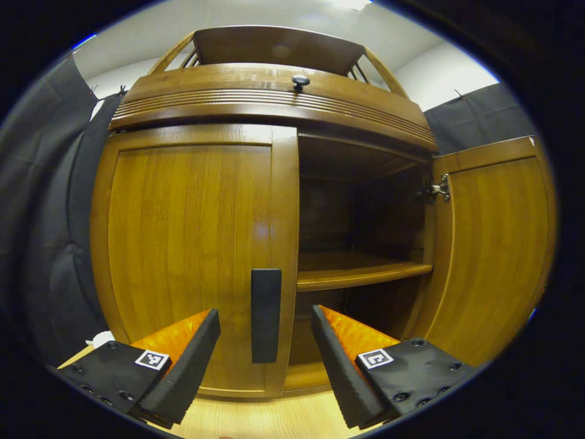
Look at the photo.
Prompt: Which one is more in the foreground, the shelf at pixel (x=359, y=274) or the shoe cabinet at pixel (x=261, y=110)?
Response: The shoe cabinet is closer to the camera.

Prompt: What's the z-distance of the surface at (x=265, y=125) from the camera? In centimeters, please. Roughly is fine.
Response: Its depth is about 22 cm.

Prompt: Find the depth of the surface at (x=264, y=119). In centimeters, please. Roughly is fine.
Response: Roughly 22 cm from the viewpoint.

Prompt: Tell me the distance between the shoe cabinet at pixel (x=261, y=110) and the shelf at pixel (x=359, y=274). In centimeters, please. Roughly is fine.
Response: 30 cm

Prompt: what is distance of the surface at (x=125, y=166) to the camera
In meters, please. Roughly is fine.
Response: It's roughly 0.17 m from the lens.

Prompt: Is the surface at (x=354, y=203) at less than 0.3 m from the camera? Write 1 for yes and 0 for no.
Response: 0

